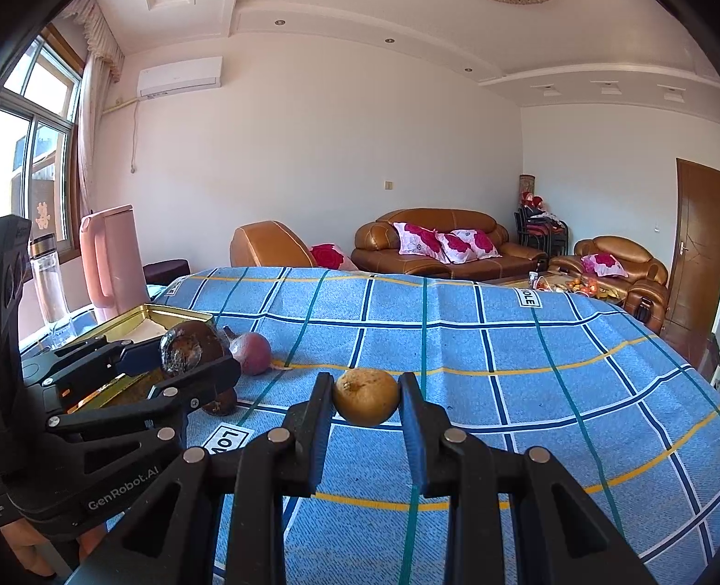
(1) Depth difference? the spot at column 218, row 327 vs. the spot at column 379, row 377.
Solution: Roughly 0.28 m farther from the camera.
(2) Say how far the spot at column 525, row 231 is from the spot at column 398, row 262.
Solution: Approximately 2.36 m.
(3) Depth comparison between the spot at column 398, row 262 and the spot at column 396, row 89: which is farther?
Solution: That would be the spot at column 396, row 89.
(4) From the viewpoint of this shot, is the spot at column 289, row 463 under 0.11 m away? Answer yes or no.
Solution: Yes.
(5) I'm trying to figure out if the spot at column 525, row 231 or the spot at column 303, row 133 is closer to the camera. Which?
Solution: That's the spot at column 303, row 133.
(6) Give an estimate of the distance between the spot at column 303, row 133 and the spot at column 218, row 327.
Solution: The distance is about 2.52 m.
